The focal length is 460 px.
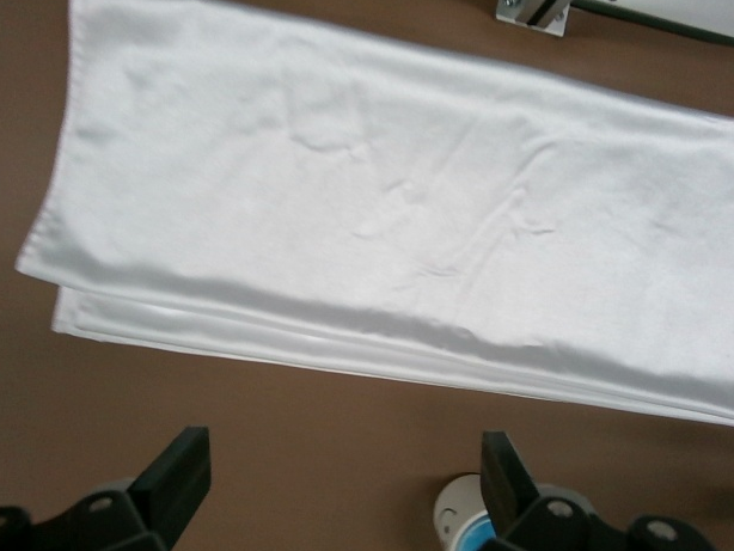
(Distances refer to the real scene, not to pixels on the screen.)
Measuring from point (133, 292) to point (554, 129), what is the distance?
48.0 cm

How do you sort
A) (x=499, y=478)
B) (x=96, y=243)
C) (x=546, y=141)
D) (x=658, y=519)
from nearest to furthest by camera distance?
(x=658, y=519) → (x=499, y=478) → (x=96, y=243) → (x=546, y=141)

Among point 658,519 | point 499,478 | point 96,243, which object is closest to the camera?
point 658,519

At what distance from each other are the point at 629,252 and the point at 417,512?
0.374m

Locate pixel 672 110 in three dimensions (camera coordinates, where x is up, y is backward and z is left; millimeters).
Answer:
(189, -521, -351)

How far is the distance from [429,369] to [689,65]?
46.5cm

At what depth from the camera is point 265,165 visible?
1.595ft

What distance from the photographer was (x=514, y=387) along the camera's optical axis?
50.7cm

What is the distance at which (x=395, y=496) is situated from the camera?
0.500 metres

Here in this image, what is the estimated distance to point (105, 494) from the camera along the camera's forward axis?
109mm

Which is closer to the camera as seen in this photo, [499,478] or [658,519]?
[658,519]

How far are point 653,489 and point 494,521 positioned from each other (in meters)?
0.526

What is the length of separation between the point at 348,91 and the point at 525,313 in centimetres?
30.8

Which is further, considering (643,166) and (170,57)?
(643,166)

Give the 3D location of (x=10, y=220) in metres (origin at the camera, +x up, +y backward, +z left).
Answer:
(0.055, -0.467, 0.358)

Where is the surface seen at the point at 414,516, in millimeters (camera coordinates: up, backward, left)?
(-264, -502, -52)

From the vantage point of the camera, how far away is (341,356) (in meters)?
0.489

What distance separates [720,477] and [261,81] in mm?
689

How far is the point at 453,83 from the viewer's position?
502mm

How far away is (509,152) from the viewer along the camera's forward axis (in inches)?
19.98

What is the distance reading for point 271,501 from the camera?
0.488m

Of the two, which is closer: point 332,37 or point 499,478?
point 499,478

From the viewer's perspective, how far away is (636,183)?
0.519 meters
